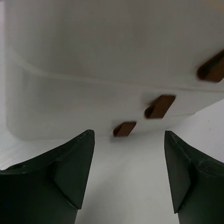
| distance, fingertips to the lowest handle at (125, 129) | 10 centimeters |
